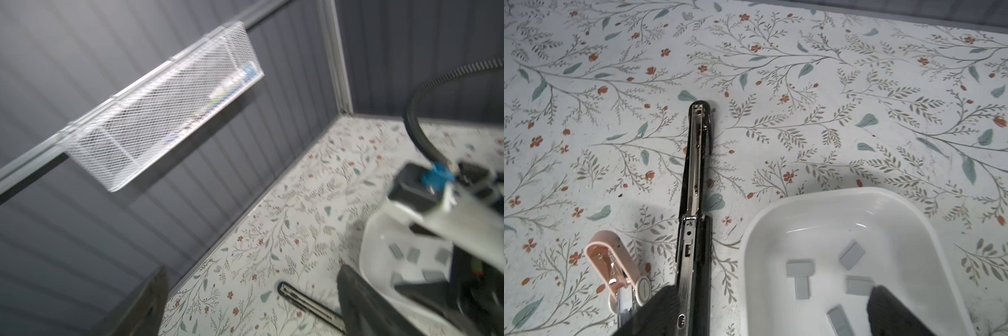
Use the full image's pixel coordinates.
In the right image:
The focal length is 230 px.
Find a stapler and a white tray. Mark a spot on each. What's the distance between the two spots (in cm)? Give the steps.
Stapler: at (694, 195), depth: about 24.9 cm
White tray: at (815, 199), depth: about 20.6 cm
Difference in the image plane: about 12.4 cm
Depth difference = 24.9 - 20.6 = 4.3 cm
Total distance = sqrt(difference in the image plane^2 + depth difference^2) = sqrt(12.4^2 + 4.3^2) = 13.1 cm
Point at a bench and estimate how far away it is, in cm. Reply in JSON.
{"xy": [848, 92], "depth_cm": 33.3}
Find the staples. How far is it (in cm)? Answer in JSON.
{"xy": [839, 324], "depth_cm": 21.5}
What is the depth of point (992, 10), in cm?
38.8
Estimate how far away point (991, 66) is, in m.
0.344
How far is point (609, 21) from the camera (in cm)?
41.0
